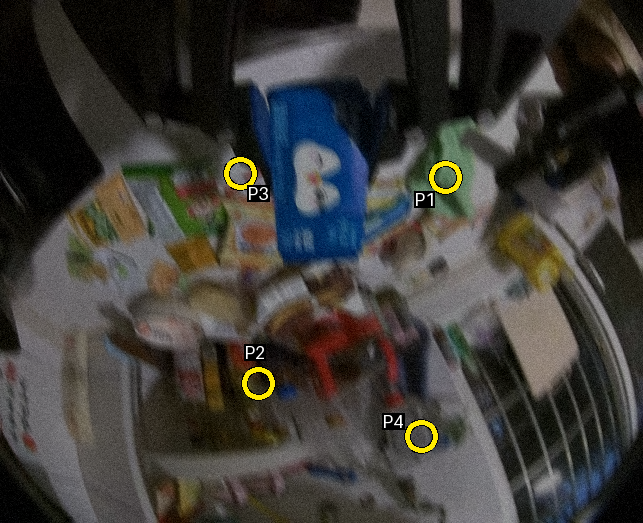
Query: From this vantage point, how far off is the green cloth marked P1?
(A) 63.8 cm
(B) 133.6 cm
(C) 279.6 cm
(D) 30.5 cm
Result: (D) 30.5 cm
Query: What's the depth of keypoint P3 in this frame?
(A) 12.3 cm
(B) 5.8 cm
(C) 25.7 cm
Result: (C) 25.7 cm
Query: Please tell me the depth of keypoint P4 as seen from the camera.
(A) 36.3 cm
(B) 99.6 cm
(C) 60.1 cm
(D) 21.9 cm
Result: (A) 36.3 cm
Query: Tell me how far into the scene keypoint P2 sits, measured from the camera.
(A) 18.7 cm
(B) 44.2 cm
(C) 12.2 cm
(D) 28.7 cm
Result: (B) 44.2 cm
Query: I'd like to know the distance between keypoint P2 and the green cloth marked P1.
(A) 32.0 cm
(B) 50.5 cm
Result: (B) 50.5 cm
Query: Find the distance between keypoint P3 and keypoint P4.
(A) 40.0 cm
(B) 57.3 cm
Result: (B) 57.3 cm
